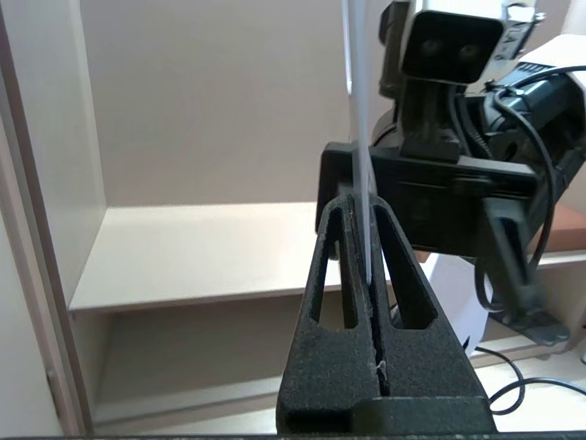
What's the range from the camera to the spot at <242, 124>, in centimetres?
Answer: Around 117.9 cm
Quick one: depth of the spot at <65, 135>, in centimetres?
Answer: Around 82.6 cm
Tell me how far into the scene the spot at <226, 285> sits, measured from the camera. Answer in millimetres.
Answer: Around 917 mm
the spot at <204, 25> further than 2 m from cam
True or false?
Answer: False
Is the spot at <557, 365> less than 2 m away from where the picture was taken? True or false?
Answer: True
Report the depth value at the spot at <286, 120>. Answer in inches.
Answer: Around 47.4 in
